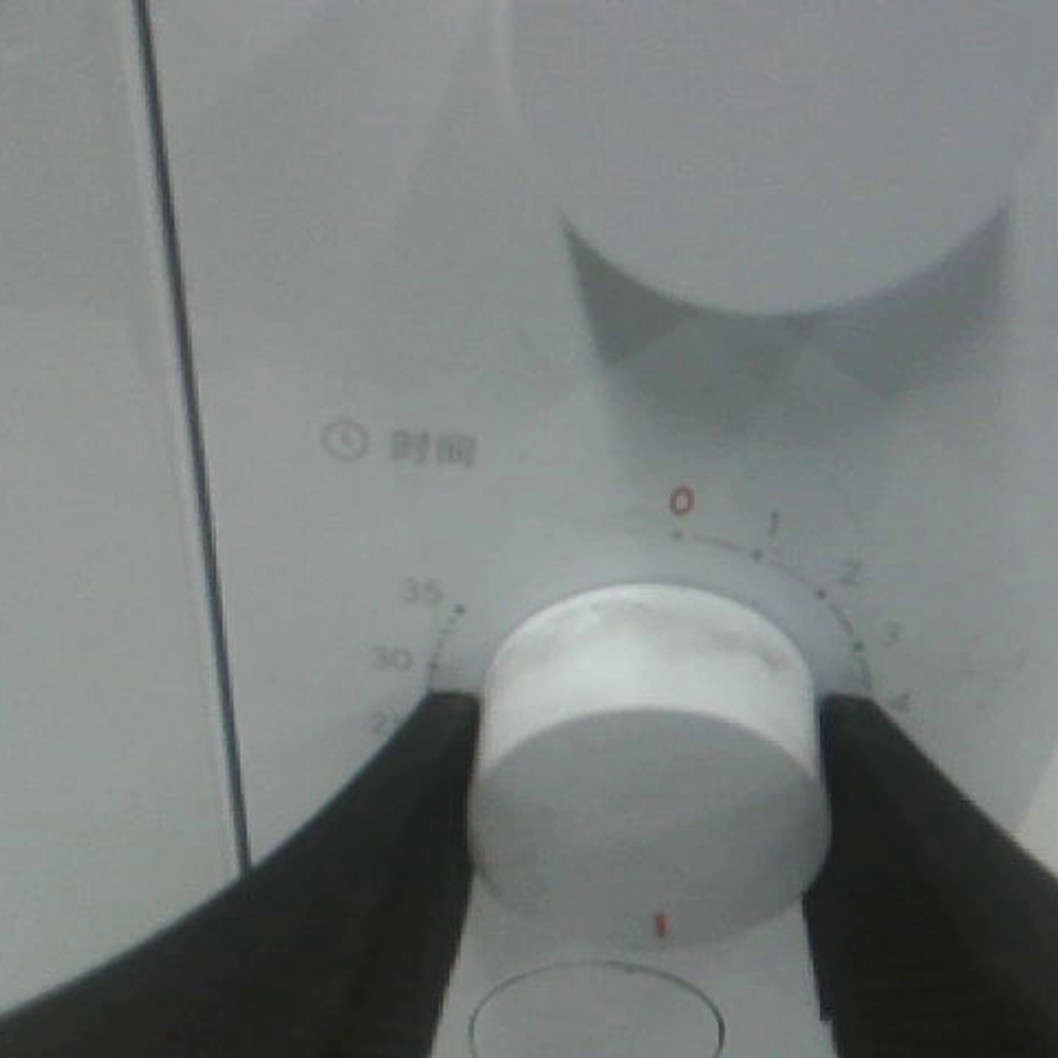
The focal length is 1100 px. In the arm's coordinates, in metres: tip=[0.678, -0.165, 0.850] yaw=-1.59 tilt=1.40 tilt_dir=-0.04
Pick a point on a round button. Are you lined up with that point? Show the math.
Round button: at (598, 1028)
Spot straight below the gripper: (644, 775)
Offset right in the image ≈ 0.002 m
Offset up in the image ≈ 0.007 m (measured in the arm's xy plane; from this camera angle, the point appears below the landing spot)
Image right, in the arm's axes = (cos(yaw), sin(yaw)) = (cos(-1.59), sin(-1.59)) = (-0.019, -1.000)
Image up, in the arm's axes = (-sin(yaw), cos(yaw)) = (1.000, -0.019)
Move = offset right × image right + offset up × image up = 0.002 × (-0.019, -1.000) + 0.007 × (1.000, -0.019) = (0.007, -0.002) m
Goal = tip + move = (0.678, -0.165) + (0.007, -0.002) = (0.685, -0.167) m
Distance to move = √(0.007² + (-0.002)²) = 0.007 m
Lined up (within 0.02 m)? 0.007 < 0.02, so yes
